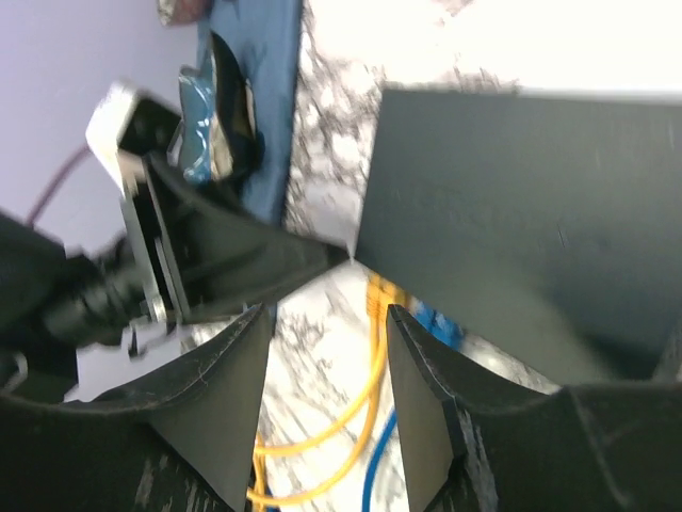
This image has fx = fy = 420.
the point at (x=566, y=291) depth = 14.4 cm
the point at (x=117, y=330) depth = 27.8 cm
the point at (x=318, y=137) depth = 32.4 cm
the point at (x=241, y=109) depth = 41.8 cm
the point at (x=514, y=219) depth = 15.9 cm
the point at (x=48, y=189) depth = 54.9 cm
